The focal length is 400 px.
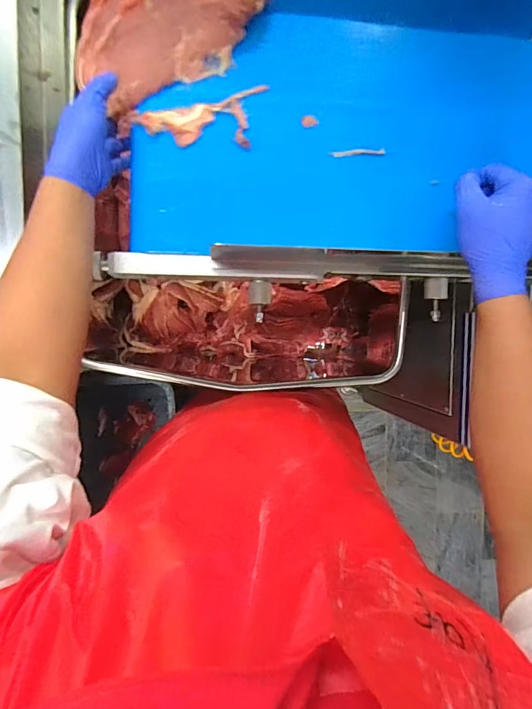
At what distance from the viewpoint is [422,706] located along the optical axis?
148 mm

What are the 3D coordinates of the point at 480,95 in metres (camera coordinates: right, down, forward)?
(0.273, -0.330, 0.511)

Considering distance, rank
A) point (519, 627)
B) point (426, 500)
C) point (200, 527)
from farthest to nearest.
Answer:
point (426, 500) → point (519, 627) → point (200, 527)

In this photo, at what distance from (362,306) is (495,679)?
1.18 m

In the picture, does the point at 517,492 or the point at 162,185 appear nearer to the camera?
the point at 517,492

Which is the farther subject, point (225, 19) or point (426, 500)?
point (426, 500)

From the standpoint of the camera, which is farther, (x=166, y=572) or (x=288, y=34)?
(x=288, y=34)

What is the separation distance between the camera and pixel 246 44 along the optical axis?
0.47 m

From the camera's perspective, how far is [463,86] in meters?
0.51

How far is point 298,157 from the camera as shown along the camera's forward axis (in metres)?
0.49

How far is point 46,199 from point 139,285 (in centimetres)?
68.8

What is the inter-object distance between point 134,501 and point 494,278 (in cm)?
37.7

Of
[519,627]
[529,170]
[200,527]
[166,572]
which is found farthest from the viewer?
[529,170]

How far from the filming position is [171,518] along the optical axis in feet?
0.73

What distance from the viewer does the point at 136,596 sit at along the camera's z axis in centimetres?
17.5

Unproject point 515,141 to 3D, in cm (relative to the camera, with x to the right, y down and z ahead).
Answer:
(32.1, -27.4, 51.7)

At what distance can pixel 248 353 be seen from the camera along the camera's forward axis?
106.6 cm

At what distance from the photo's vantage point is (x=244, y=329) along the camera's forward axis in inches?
41.05

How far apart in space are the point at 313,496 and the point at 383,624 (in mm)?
106

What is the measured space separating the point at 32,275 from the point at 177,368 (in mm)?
744

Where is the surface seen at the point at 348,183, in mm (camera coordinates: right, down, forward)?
(103, -216, 505)

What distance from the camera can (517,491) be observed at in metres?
0.34

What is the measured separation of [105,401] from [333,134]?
2.898 feet
